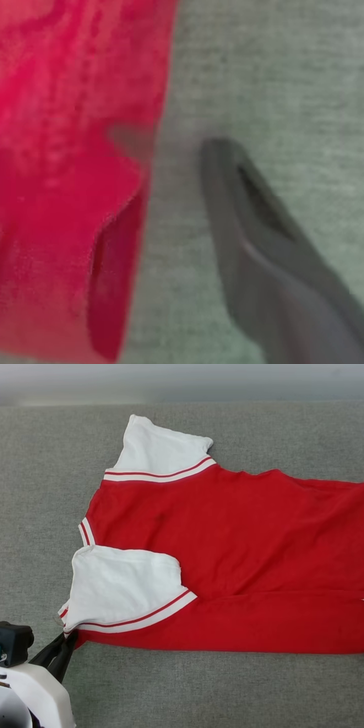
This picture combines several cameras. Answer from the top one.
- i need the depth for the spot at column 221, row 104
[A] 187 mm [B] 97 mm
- B
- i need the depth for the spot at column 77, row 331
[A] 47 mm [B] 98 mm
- B
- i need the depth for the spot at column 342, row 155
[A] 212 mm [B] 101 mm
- B
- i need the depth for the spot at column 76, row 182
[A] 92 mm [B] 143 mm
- A
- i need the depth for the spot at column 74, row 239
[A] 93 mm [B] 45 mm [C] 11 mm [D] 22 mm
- A
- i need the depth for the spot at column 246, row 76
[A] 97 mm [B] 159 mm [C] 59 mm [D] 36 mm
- A
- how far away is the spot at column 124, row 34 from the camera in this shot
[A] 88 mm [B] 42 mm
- A
